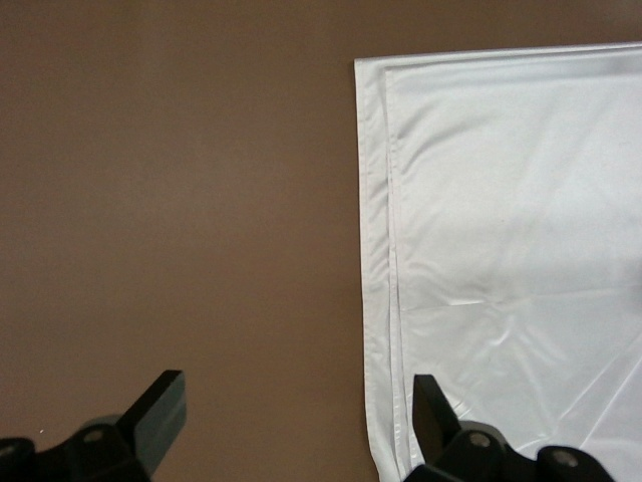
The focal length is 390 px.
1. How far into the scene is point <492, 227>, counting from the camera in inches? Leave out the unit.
23
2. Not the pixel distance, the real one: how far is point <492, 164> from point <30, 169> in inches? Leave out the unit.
27
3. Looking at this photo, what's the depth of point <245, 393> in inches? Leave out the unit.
24
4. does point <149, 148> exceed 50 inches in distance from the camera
No
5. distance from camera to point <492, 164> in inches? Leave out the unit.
22
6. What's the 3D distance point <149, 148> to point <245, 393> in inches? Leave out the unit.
16
